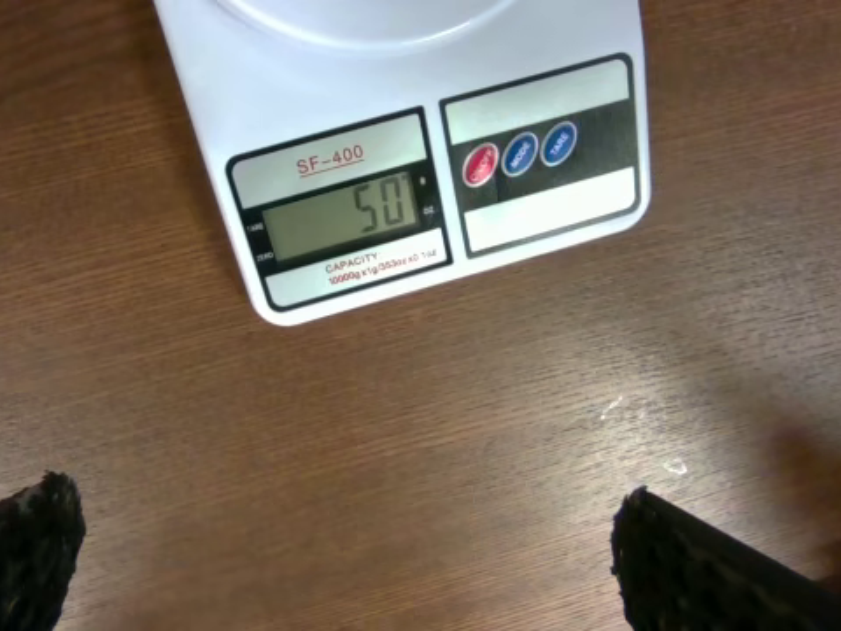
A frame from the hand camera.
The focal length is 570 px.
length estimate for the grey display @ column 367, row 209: 51 millimeters
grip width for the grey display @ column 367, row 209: 17 millimeters
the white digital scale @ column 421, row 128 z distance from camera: 190 millimeters
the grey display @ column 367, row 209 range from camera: 196 millimeters
